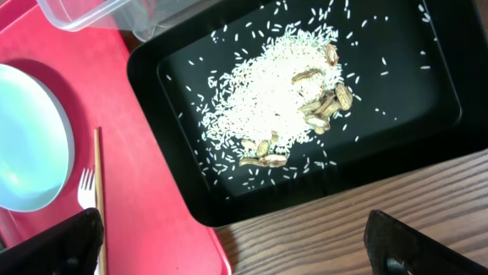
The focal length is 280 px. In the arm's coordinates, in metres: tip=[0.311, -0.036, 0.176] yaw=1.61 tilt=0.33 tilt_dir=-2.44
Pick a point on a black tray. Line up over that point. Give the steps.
Black tray: at (443, 105)
Going straight down, the gripper lands at: (271, 126)
Error right in the image ≈ 0.148 m
Error up in the image ≈ 0.026 m
Image right, in the arm's axes = (cos(yaw), sin(yaw)) = (cos(1.61), sin(1.61)) = (-0.039, 0.999)
Image up, in the arm's axes = (-sin(yaw), cos(yaw)) = (-0.999, -0.039)
Move = error right × image right + error up × image up = 0.148 × (-0.039, 0.999) + 0.026 × (-0.999, -0.039) = (-0.032, 0.147) m
Goal = tip + move = (0.311, -0.036) + (-0.032, 0.147) = (0.279, 0.111) m
Length of the move = √((-0.032)² + 0.147²) = 0.150 m
Lined up to begin with (within 0.02 m)? 0.150 ≥ 0.02, so no
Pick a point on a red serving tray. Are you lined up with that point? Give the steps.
Red serving tray: at (160, 244)
Going straight down, the gripper lands at: (271, 126)
Error right in the image ≈ -0.128 m
Error up in the image ≈ -0.152 m
Image right, in the arm's axes = (cos(yaw), sin(yaw)) = (cos(1.61), sin(1.61)) = (-0.039, 0.999)
Image up, in the arm's axes = (-sin(yaw), cos(yaw)) = (-0.999, -0.039)
Move = error right × image right + error up × image up = -0.128 × (-0.039, 0.999) + (-0.152) × (-0.999, -0.039) = (0.157, -0.122) m
Goal = tip + move = (0.311, -0.036) + (0.157, -0.122) = (0.468, -0.158) m
Length of the move = √(0.157² + (-0.122)²) = 0.199 m
Lined up (within 0.02 m)? 0.199 ≥ 0.02, so no
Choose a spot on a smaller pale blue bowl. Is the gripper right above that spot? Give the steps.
Smaller pale blue bowl: at (19, 132)
Going straight down, the gripper lands at: (271, 126)
Error right in the image ≈ -0.314 m
Error up in the image ≈ -0.024 m
Image right, in the arm's axes = (cos(yaw), sin(yaw)) = (cos(1.61), sin(1.61)) = (-0.039, 0.999)
Image up, in the arm's axes = (-sin(yaw), cos(yaw)) = (-0.999, -0.039)
Move = error right × image right + error up × image up = -0.314 × (-0.039, 0.999) + (-0.024) × (-0.999, -0.039) = (0.036, -0.313) m
Goal = tip + move = (0.311, -0.036) + (0.036, -0.313) = (0.347, -0.349) m
Length of the move = √(0.036² + (-0.313)²) = 0.315 m
Lined up (within 0.02 m)? 0.315 ≥ 0.02, so no
